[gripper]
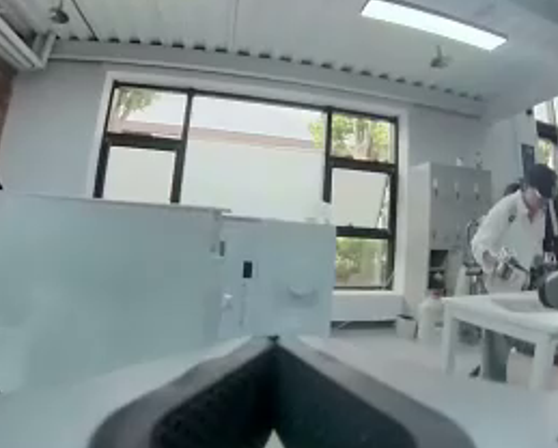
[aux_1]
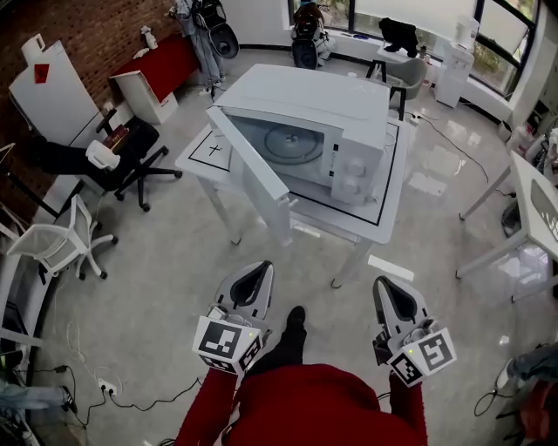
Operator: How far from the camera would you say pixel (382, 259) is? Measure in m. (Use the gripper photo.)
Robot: 3.85 m
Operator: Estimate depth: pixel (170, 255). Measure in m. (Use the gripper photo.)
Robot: 0.21 m
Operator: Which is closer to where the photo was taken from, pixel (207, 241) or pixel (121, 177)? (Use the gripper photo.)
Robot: pixel (207, 241)
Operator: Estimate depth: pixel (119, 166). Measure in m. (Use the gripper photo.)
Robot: 3.17 m
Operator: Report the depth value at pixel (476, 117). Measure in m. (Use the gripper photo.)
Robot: 3.79 m
